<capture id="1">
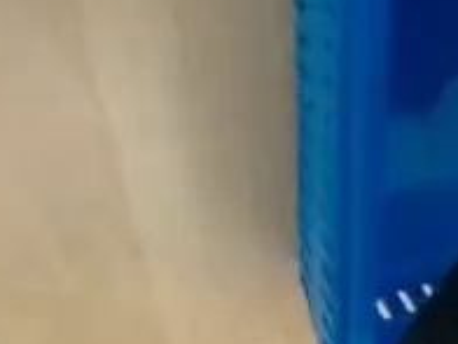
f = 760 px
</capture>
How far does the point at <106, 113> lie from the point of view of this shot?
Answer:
176 mm
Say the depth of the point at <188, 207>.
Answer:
192 mm
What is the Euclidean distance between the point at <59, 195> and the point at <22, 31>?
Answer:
37 mm
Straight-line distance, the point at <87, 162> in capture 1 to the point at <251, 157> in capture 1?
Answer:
38 mm
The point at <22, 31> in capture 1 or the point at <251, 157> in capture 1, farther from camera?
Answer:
the point at <251, 157> in capture 1
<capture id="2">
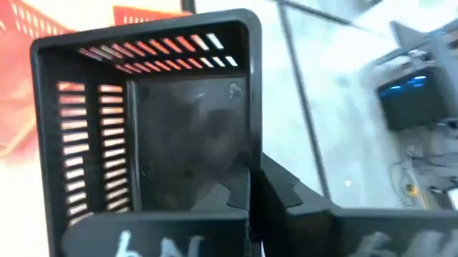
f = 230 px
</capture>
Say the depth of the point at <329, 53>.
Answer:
1918 mm
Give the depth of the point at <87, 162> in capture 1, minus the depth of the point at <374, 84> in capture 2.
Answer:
-1930 mm
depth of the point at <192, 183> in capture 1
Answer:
189 mm
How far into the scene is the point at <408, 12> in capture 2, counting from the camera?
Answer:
2679 mm
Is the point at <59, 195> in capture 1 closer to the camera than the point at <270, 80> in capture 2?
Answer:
yes
